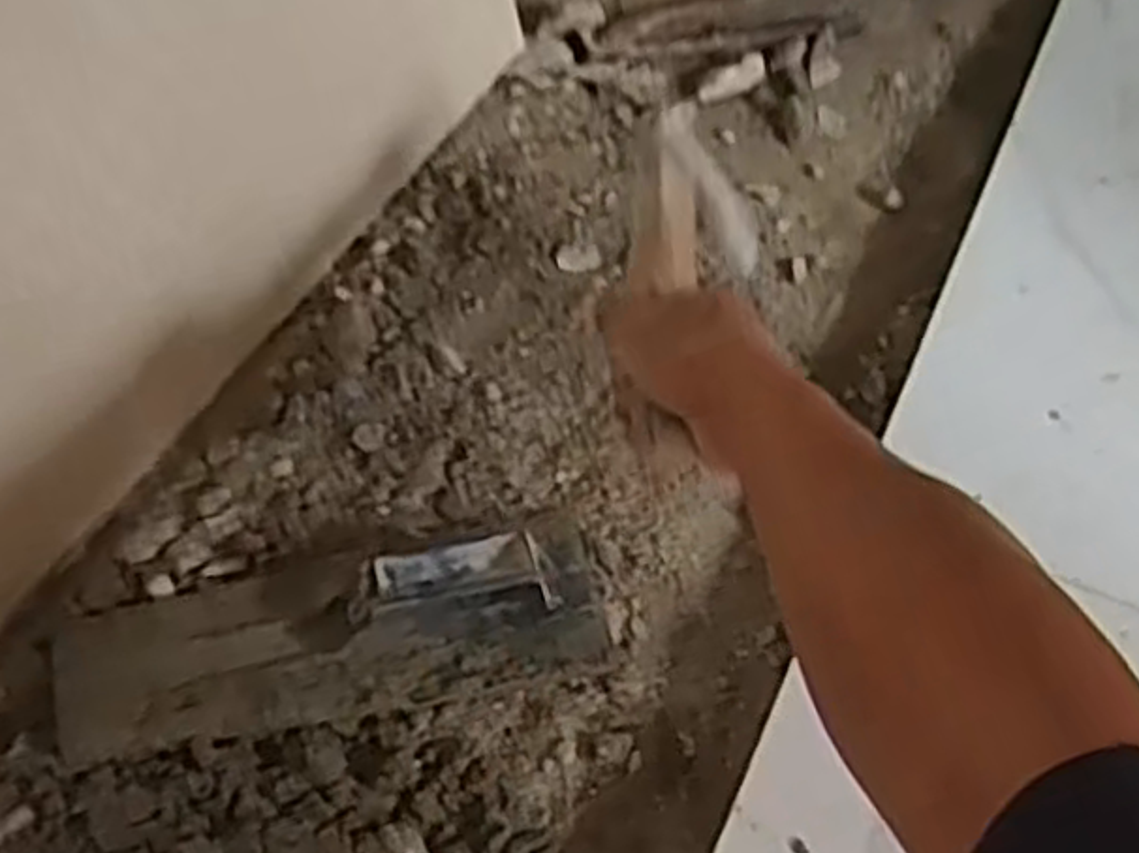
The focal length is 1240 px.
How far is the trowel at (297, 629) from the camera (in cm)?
67.9
